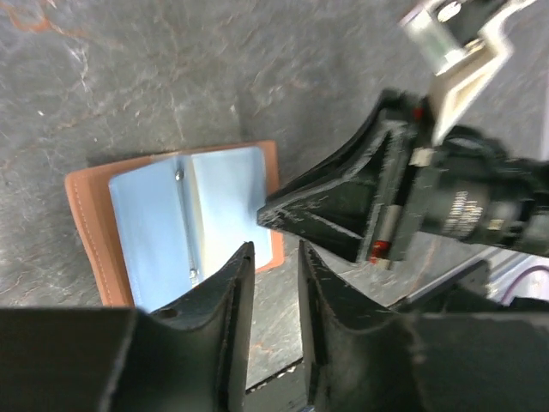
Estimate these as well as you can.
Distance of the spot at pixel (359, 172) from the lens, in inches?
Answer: That's 7.6in.
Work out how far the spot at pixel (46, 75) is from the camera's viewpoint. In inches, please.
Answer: I'd say 7.1in.
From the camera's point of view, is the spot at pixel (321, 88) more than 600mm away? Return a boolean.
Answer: False
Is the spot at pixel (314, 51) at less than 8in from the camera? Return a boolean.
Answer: False
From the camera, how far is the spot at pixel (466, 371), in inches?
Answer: Close to 1.2in.
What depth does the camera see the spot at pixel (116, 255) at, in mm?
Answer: It's 217mm away.
